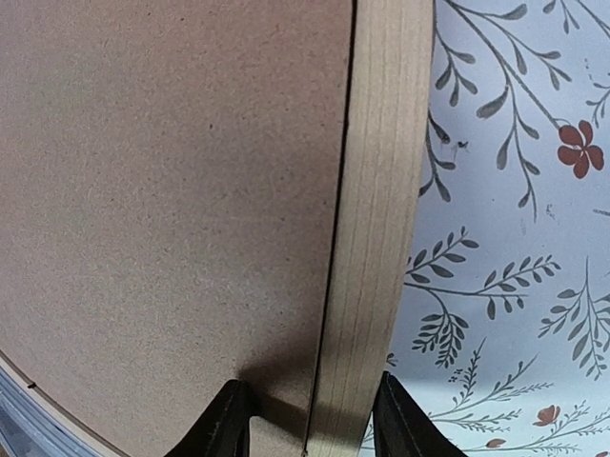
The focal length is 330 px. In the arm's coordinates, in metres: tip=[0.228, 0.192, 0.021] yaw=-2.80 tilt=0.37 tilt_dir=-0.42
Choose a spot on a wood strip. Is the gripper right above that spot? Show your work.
Wood strip: pixel (393, 40)
Going straight down, the gripper lands at: (313, 386)
Gap right in the picture: about 0.023 m
Gap up in the picture: about 0.101 m
Picture right, in the arm's axes = (cos(yaw), sin(yaw)) = (cos(-2.80), sin(-2.80)) = (-0.942, -0.335)
Picture up, in the arm's axes = (-sin(yaw), cos(yaw)) = (0.335, -0.942)
Move = gap right * picture right + gap up * picture up = 0.023 * (-0.942, -0.335) + 0.101 * (0.335, -0.942) = (0.012, -0.103) m
Goal = tip + move = (0.228, 0.192) + (0.012, -0.103) = (0.240, 0.089) m
Length of the move = sqrt(0.012^2 + (-0.103)^2) = 0.104 m
Lined up (within 0.02 m)? 0.104 >= 0.02, so no
